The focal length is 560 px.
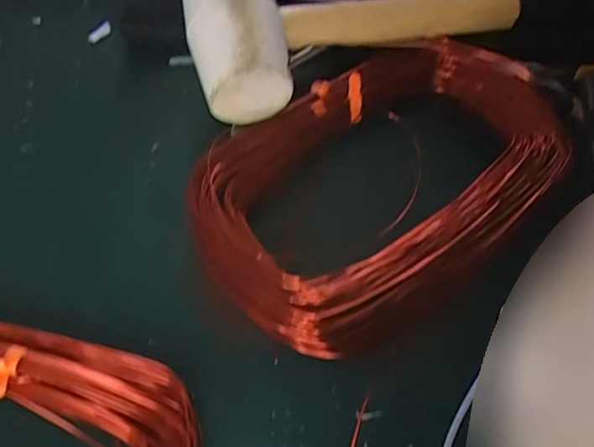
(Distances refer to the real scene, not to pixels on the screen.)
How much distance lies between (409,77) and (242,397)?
0.170 metres

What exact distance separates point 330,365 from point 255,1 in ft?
0.541

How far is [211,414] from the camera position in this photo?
0.224 metres

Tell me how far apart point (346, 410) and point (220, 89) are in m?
0.147

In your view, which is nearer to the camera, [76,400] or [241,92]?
[76,400]

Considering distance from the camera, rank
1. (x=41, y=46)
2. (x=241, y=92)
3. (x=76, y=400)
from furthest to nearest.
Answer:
(x=41, y=46) → (x=241, y=92) → (x=76, y=400)

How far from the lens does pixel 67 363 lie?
0.704ft

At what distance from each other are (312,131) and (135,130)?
0.092m

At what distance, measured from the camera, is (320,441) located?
21.9 cm

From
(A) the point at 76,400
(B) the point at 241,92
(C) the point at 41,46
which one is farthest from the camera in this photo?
(C) the point at 41,46

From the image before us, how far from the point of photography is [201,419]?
222mm

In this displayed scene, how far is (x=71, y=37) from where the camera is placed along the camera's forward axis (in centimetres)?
32.0

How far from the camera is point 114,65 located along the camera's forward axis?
306 millimetres

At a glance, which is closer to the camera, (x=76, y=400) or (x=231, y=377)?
(x=76, y=400)

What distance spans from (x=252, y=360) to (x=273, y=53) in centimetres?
13.3

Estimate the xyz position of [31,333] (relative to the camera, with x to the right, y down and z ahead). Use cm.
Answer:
(-10.8, 4.5, 22.6)

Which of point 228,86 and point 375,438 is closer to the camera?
point 375,438

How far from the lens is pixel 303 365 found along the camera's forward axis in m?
0.229

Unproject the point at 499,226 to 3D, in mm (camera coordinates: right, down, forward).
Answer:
(91, 1, 249)

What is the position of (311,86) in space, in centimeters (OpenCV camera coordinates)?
(0.7, -6.8, 27.5)

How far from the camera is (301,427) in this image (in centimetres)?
22.1

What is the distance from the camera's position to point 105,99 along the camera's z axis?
299 mm

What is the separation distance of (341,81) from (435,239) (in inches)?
3.59
